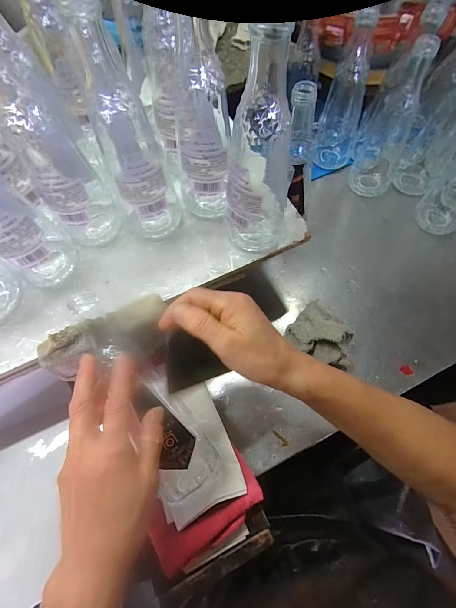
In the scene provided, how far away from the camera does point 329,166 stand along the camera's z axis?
1.802ft

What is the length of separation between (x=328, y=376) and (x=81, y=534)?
212mm

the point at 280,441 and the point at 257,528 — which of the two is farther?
the point at 280,441

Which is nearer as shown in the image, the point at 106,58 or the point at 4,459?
the point at 106,58

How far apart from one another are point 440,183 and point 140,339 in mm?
505

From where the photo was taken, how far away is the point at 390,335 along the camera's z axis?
1.415ft

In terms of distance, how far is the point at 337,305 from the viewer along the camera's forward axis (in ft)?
1.484

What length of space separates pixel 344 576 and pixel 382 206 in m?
0.495

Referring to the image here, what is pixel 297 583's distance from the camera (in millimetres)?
278

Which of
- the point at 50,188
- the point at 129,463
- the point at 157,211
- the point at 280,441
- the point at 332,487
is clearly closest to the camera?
the point at 129,463

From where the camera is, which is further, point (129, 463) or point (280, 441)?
point (280, 441)

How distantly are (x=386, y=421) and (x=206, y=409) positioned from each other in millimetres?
176

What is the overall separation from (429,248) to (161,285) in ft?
1.363

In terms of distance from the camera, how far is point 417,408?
0.905ft

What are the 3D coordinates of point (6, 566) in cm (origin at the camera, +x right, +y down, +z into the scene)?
(-24.2, 28.7, 34.0)

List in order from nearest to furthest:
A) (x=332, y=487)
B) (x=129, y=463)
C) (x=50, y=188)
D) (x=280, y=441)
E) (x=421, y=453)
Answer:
(x=129, y=463) < (x=421, y=453) < (x=50, y=188) < (x=280, y=441) < (x=332, y=487)

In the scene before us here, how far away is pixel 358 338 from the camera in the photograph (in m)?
0.428

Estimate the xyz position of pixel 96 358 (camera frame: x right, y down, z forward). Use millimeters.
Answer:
(-119, 50, 281)

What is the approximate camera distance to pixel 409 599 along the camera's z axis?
0.221m

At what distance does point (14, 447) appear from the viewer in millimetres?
393

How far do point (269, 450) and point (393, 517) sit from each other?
0.201 metres

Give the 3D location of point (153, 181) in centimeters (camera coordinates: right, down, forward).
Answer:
(-7.1, -11.8, 29.9)

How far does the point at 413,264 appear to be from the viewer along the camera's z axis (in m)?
0.478
